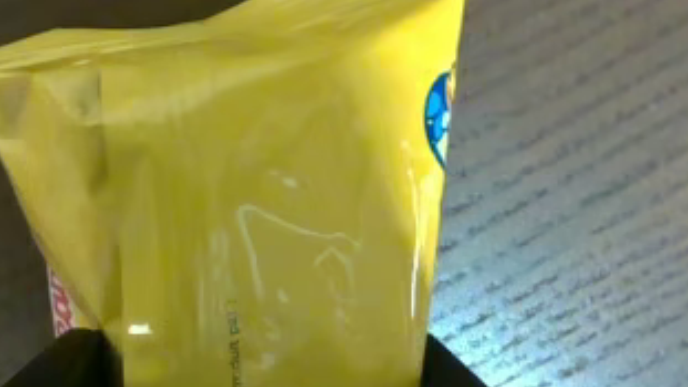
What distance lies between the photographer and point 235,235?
7.8 centimetres

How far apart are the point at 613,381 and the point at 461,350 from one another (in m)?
0.03

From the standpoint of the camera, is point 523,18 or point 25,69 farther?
point 523,18

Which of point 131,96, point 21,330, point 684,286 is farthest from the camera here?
point 684,286

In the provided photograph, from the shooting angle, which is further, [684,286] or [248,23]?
[684,286]

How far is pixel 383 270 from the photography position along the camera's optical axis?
82 mm

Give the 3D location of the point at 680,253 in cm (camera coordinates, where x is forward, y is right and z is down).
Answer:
(12.1, 5.2, 0.9)

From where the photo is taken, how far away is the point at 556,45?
109 mm

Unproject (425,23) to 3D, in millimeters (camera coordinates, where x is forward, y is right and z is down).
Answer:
(85, 9, -20)

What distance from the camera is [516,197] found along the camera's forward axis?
11.3 cm

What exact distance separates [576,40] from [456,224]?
0.106 feet

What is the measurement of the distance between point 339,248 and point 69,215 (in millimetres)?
30

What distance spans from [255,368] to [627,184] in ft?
0.22

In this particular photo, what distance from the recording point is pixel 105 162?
0.07 m

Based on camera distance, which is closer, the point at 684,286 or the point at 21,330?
the point at 21,330

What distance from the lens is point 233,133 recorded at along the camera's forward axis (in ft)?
0.25

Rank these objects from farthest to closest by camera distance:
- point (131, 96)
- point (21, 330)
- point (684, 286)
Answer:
point (684, 286) > point (21, 330) > point (131, 96)

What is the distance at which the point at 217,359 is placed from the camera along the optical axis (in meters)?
0.08

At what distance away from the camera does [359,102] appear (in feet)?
0.26

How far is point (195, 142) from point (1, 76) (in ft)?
0.08

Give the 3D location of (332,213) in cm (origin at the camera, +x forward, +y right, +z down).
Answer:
(8.0, -0.2, 0.2)

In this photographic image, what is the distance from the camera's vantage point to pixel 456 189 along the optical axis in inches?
4.38
